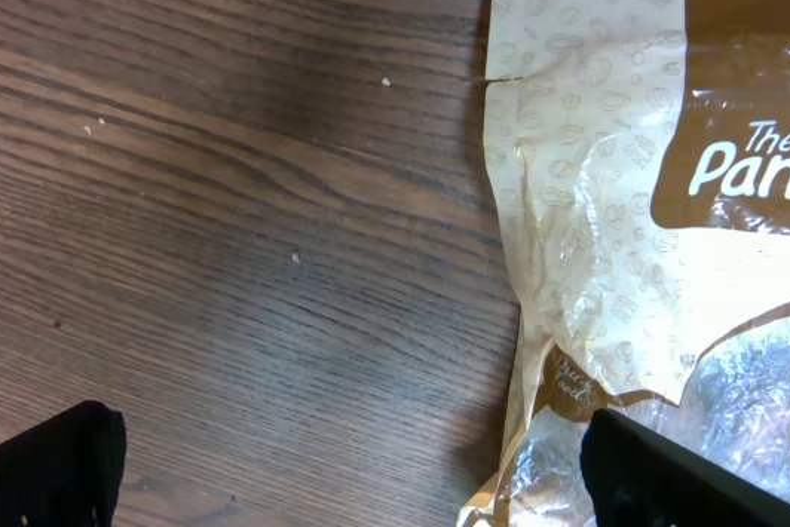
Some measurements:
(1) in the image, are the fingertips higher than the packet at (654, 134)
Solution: no
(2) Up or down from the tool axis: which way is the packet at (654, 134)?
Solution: up
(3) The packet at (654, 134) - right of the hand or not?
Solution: yes
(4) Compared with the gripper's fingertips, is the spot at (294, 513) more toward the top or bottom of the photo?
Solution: bottom
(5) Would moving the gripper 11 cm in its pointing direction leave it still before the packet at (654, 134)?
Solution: no
